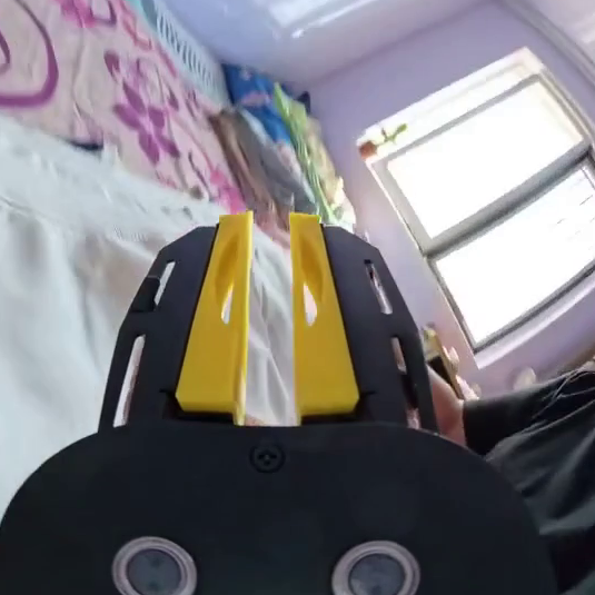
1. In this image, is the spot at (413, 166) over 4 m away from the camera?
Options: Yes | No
No
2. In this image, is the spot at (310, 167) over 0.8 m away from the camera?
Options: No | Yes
Yes
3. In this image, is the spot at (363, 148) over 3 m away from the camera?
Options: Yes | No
No
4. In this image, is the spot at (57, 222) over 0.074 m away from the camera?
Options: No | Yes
Yes
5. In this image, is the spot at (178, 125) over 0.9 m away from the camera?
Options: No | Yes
No
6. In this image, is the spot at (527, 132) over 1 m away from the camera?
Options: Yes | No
Yes
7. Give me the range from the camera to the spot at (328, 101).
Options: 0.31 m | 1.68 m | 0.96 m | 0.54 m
1.68 m
